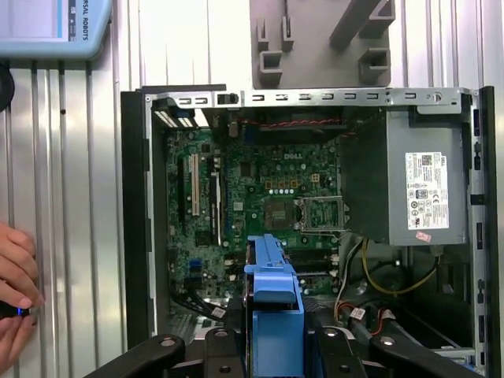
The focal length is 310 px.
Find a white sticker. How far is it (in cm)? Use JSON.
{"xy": [426, 167], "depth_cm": 31.4}
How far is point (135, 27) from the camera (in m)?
0.467
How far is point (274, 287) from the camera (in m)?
0.130
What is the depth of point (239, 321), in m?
0.130
